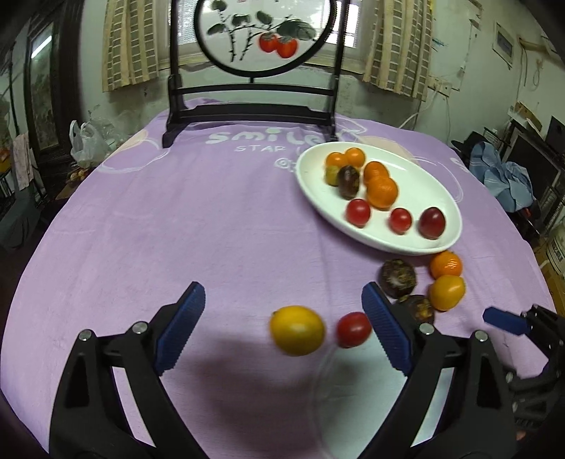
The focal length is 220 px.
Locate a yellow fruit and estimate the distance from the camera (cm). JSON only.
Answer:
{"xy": [297, 330], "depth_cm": 13.5}

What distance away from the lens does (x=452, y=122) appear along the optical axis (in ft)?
3.024

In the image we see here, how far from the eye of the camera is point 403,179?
1.099 feet

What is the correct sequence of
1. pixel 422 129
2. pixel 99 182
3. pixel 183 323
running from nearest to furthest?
1. pixel 183 323
2. pixel 99 182
3. pixel 422 129

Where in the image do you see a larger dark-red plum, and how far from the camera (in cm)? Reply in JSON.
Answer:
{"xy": [431, 222], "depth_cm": 22.2}

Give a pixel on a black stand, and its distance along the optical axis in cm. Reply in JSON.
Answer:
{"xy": [247, 113], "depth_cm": 42.1}

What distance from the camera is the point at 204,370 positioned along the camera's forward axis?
130mm

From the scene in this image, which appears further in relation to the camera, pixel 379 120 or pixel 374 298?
pixel 379 120

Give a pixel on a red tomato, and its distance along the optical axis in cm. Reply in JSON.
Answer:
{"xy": [354, 329], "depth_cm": 14.5}

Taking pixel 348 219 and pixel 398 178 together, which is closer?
pixel 348 219

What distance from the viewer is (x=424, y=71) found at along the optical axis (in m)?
0.644

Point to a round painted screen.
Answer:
(264, 35)

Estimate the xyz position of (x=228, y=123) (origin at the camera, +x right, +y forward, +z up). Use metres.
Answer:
(-0.123, 0.448, 0.230)

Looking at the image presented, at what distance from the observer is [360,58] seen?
2.575ft

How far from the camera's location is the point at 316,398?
0.401 ft

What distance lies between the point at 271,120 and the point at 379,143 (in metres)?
0.244

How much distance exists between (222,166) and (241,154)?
0.047 m

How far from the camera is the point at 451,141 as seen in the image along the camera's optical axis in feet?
3.095

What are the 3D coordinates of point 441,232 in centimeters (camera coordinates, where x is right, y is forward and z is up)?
(20.1, 22.1, -1.0)

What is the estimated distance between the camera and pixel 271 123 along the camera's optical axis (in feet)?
1.511

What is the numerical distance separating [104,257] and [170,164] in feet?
0.632

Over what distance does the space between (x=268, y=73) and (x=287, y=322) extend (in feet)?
1.379
